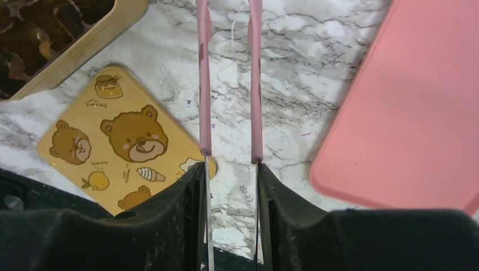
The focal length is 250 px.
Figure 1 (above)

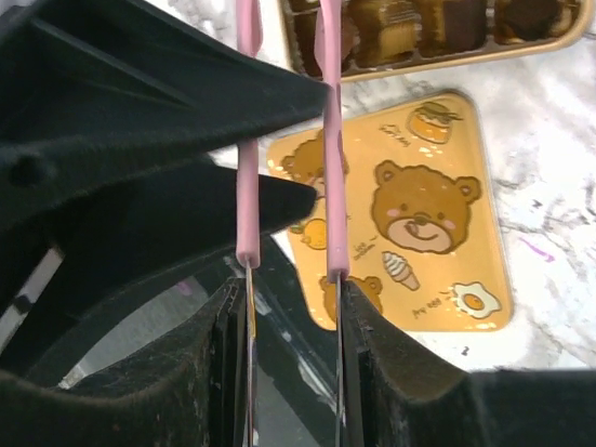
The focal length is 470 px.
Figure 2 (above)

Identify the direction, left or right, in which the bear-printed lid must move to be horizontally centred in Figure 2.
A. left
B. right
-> A. left
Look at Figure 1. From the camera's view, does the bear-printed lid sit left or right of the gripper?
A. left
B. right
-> A. left
